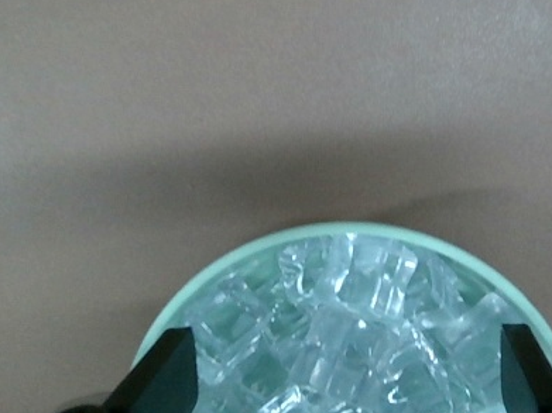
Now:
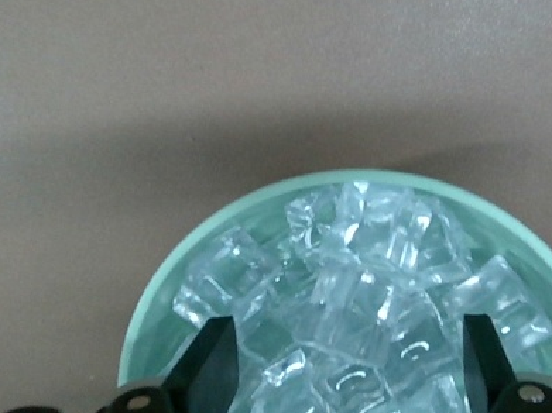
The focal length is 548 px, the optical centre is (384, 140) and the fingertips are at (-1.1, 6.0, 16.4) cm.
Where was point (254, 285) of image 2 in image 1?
[249, 328]
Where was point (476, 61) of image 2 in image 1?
[459, 112]
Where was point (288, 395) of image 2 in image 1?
out of view
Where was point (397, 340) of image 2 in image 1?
[391, 381]
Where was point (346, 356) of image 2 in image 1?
[338, 395]
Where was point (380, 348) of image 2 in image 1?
[373, 389]
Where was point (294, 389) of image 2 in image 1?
out of view
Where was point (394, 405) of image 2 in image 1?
out of view
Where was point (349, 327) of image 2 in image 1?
[343, 368]
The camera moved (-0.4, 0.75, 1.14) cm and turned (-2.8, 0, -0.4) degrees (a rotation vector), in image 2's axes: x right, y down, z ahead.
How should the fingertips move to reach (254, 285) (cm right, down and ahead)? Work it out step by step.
Match in image 1: (249, 328)
Lens distortion: small
Without the rotation = (249, 328) rotated by (2.8, 0, 0.4) degrees = (250, 298)
Shift in y = 298 − 285 = 13 px
Pixels from centre = 298 − 140 = 158 px
Depth = (focal length × move down − pixels from centre × move ahead) ÷ shift = (548 × 0.75 − 158 × 1.14) ÷ 13 = (411 − 180.12) ÷ 13 = 230.88 ÷ 13 = 17.8 cm
Right of the camera = (x − centre x) × depth ÷ focal length = (254 − 384) × 17.8 ÷ 548 = -4.2 cm
Down from the camera = (y − centre y) × depth ÷ focal length = (285 − 140) × 17.8 ÷ 548 = 4.7 cm
From the fingertips = (right, down, depth) − fingertips = (-4.2, 4.7, 17.8) − (-1.1, 6.0, 16.4) = (-3.1, -1.3, 1.4) cm
Would closing now pinch that exact spot? no
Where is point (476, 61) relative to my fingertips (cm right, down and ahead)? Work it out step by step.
Match in image 1: (459, 112)
Lens distortion: small
Without the rotation = (459, 112) rotated by (2.8, 0, 0.4) degrees = (460, 86)
Shift in y = 86 − 61 = 25 px
Pixels from centre = 86 − 140 = -54 px
Depth = (focal length × move down − pixels from centre × move ahead) ÷ shift = (548 × 0.75 − (-54) × 1.14) ÷ 25 = (411 − (-61.56)) ÷ 25 = 472.56 ÷ 25 = 18.9 cm
Right of the camera = (x − centre x) × depth ÷ focal length = (476 − 384) × 18.9 ÷ 548 = 3.2 cm
Down from the camera = (y − centre y) × depth ÷ focal length = (61 − 140) × 18.9 ÷ 548 = -2.7 cm
From the fingertips = (right, down, depth) − fingertips = (3.2, -2.7, 18.9) − (-1.1, 6.0, 16.4) = (4.3, -8.7, 2.5) cm
Would closing now pinch that exact spot? no
